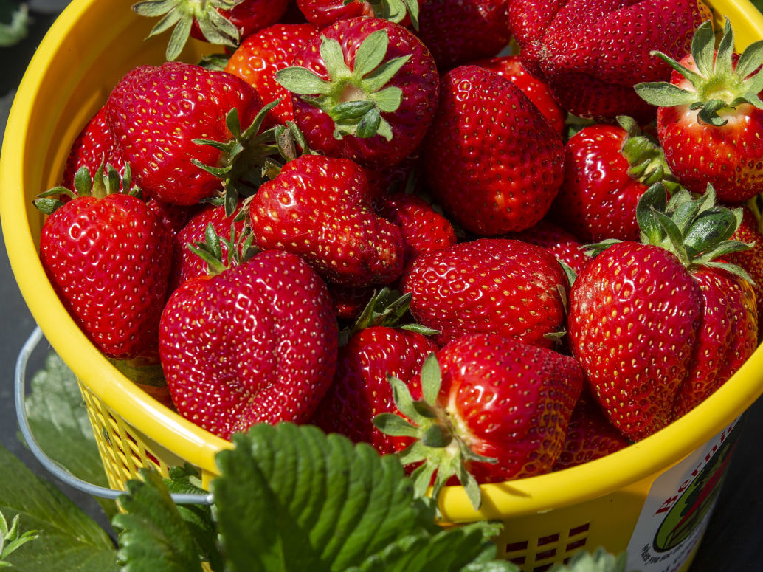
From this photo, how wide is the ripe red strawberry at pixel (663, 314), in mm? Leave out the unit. 40
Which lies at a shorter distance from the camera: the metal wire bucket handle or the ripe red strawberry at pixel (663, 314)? ripe red strawberry
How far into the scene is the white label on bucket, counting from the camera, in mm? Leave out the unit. 400
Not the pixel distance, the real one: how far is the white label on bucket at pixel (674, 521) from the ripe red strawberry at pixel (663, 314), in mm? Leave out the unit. 58
